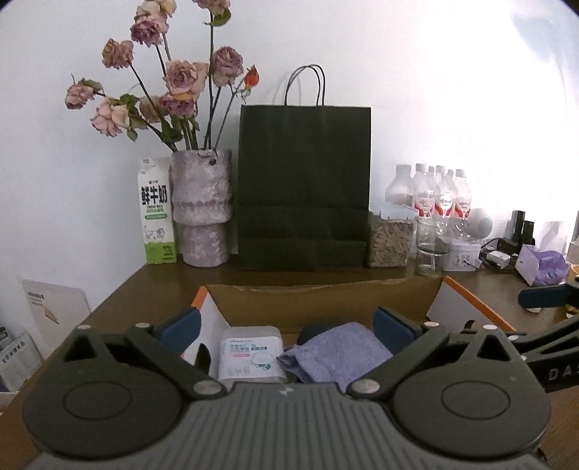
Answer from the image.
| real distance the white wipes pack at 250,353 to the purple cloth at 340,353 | 8.5cm |
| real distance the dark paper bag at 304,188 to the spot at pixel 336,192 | 6.2cm |
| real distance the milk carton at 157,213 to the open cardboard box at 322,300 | 40.3cm |
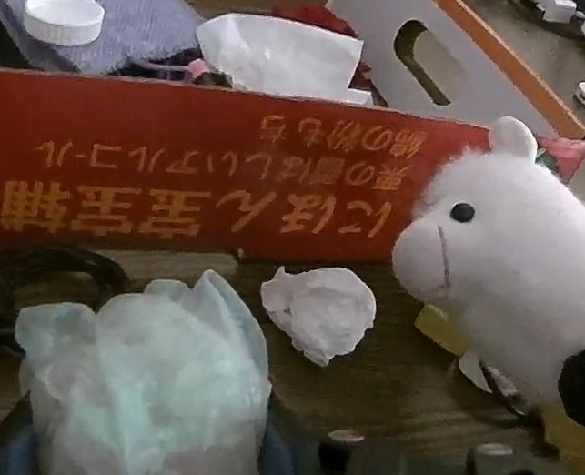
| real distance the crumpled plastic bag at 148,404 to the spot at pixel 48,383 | 2.0cm |
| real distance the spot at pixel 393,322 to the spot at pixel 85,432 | 15.1cm |
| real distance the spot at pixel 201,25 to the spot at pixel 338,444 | 20.9cm |
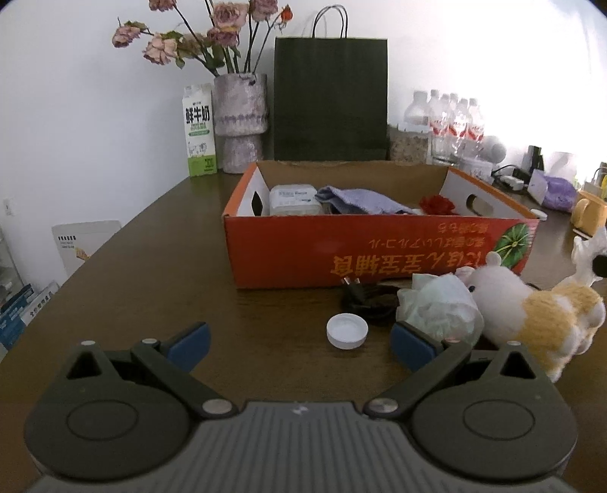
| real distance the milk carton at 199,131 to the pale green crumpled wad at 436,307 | 64.9cm |
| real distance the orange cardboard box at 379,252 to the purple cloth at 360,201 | 9.7cm |
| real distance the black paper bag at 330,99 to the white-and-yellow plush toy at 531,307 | 56.8cm |
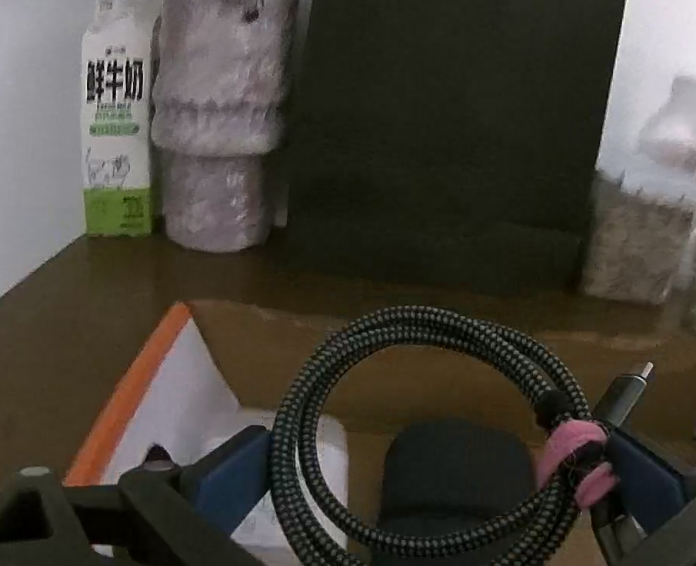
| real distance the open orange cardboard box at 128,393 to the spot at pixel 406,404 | 15.1cm |
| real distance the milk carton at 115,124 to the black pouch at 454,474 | 44.7cm |
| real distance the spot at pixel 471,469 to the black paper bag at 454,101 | 30.2cm |
